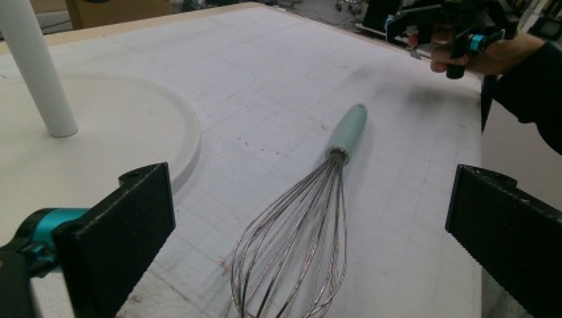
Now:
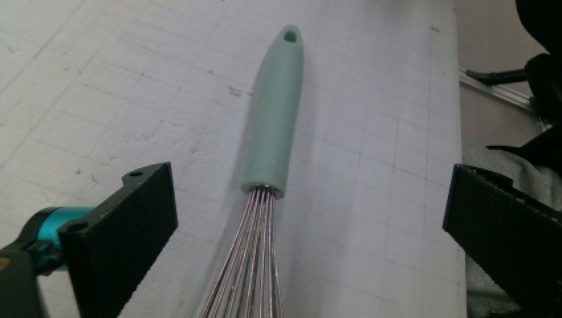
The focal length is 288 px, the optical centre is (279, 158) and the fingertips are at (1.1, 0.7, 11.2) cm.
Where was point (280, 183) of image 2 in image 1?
[349, 152]
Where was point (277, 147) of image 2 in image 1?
[348, 139]
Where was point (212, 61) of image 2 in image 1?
[313, 114]
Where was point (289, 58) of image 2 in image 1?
[358, 112]
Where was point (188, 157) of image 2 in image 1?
[295, 146]
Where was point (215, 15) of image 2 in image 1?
[317, 97]
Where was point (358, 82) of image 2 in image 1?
[402, 139]
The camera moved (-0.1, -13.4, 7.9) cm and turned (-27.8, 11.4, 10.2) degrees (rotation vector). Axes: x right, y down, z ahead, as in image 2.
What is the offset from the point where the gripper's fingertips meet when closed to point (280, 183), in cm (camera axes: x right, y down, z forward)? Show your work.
In image 1: (349, 152)
Lens distortion: small
With the camera's turn undone = (349, 152) rotated by (27.8, -11.4, -10.2) degrees = (279, -8)
Disparity in y = -8 − 183 = -191 px
Pixels from centre = -8 − 158 = -166 px
Depth = (focal length × move down − pixels from centre × move ahead) ÷ disparity = (288 × (-13.4) − (-166) × 7.9) ÷ (-191) = (-3859.2 − (-1311.4)) ÷ (-191) = -2547.8 ÷ (-191) = 13.3 cm
Right of the camera = (x − centre x) × depth ÷ focal length = (280 − 279) × 13.3 ÷ 288 = 0.0 cm
Down from the camera = (y − centre y) × depth ÷ focal length = (183 − 158) × 13.3 ÷ 288 = 1.2 cm
From the fingertips = (right, down, depth) − fingertips = (0.0, 1.2, 13.3) − (1.1, 0.7, 11.2) = (-1.1, 0.5, 2.1) cm
Between the fingers? no
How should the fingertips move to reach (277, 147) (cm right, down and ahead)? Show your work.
In image 1: (348, 139)
Lens distortion: small
With the camera's turn undone = (348, 139) rotated by (27.8, -11.4, -10.2) degrees = (276, -25)
Disparity in y = -25 − 147 = -172 px
Pixels from centre = -25 − 158 = -183 px
Depth = (focal length × move down − pixels from centre × move ahead) ÷ disparity = (288 × (-13.4) − (-183) × 7.9) ÷ (-172) = (-3859.2 − (-1445.7)) ÷ (-172) = -2413.5 ÷ (-172) = 14.0 cm
Right of the camera = (x − centre x) × depth ÷ focal length = (277 − 279) × 14.0 ÷ 288 = -0.1 cm
Down from the camera = (y − centre y) × depth ÷ focal length = (147 − 158) × 14.0 ÷ 288 = -0.5 cm
From the fingertips = (right, down, depth) − fingertips = (-0.1, -0.5, 14.0) − (1.1, 0.7, 11.2) = (-1.2, -1.2, 2.8) cm
Between the fingers? no
